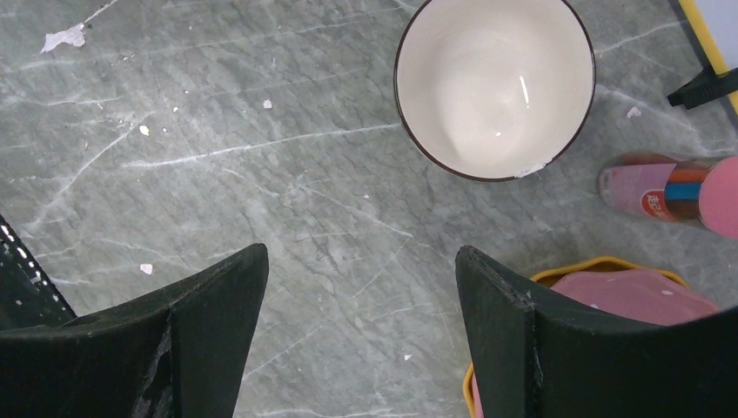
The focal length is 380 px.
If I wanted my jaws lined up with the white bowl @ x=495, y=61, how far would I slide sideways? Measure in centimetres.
Right: 8.7cm
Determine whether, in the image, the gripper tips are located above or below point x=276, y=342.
Above
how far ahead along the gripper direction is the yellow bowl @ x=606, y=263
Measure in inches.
2.3in
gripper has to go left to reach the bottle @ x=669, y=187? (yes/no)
No
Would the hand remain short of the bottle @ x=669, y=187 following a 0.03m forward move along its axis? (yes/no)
Yes
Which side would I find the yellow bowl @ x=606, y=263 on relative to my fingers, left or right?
Right
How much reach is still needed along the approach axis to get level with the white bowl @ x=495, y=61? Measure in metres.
0.162m
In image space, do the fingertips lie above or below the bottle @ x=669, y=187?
Below
